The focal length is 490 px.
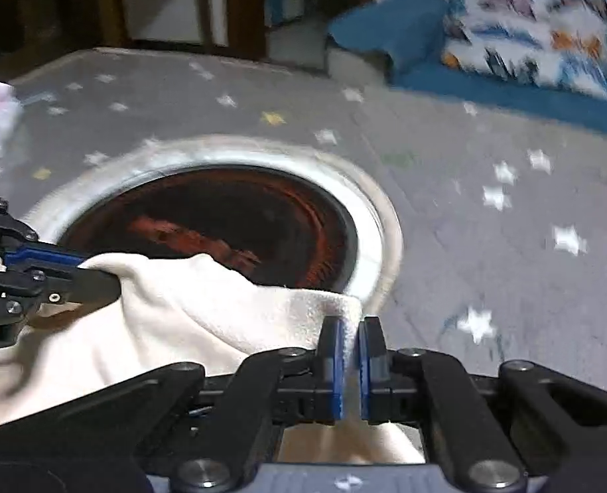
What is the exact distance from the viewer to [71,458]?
0.058 m

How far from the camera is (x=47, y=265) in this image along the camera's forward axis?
0.685 ft

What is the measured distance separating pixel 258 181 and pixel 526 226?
22.2cm

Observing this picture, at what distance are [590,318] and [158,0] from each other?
2863 mm

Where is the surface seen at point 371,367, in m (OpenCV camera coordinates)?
(0.014, 0.026, 0.104)

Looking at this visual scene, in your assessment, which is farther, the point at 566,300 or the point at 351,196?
the point at 351,196

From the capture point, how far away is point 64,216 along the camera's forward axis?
0.388m

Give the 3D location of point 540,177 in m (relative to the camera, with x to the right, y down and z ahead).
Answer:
(0.211, -0.059, 0.400)

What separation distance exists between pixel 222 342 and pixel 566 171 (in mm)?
367

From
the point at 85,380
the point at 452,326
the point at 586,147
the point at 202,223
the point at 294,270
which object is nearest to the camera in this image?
the point at 85,380

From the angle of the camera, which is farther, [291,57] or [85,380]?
[291,57]

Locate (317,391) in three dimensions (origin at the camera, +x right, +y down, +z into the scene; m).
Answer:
(0.002, 0.029, 0.095)

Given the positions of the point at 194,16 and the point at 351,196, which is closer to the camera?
the point at 351,196

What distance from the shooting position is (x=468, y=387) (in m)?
0.082

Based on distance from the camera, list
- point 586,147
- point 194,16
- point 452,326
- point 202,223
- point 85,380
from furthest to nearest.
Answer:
1. point 194,16
2. point 586,147
3. point 202,223
4. point 452,326
5. point 85,380

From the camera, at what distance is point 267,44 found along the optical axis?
274.7 cm

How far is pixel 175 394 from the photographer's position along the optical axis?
0.267 ft

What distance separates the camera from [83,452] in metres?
0.060

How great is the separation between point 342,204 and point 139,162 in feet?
0.676

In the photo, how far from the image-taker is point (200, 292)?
207 millimetres

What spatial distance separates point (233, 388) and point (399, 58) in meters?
1.411

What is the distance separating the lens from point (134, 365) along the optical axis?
204 millimetres

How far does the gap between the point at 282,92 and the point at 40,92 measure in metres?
0.384
